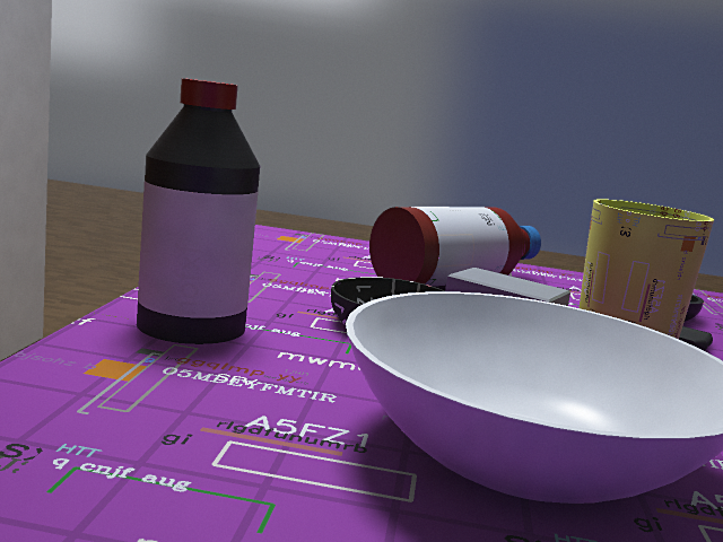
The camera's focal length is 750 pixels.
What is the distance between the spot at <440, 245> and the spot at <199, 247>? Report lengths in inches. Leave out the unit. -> 9
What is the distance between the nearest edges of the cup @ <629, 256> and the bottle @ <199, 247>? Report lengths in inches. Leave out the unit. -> 8
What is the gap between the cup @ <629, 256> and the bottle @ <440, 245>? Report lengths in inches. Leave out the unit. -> 4
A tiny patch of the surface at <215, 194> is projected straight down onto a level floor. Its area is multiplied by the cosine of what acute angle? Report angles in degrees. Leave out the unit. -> 89
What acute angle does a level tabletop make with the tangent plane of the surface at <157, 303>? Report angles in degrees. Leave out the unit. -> 90
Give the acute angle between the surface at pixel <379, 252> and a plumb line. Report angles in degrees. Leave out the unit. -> 0
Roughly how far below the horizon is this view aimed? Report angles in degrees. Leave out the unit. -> 13
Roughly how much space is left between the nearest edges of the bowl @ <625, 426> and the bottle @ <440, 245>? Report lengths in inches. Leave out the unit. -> 6
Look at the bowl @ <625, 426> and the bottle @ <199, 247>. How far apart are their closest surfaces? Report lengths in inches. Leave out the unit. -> 4
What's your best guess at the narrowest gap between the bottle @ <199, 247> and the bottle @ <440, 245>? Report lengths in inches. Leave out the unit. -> 6
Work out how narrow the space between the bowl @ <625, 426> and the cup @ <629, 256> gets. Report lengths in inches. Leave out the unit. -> 3
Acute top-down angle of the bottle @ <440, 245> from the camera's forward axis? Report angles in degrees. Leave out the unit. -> 49
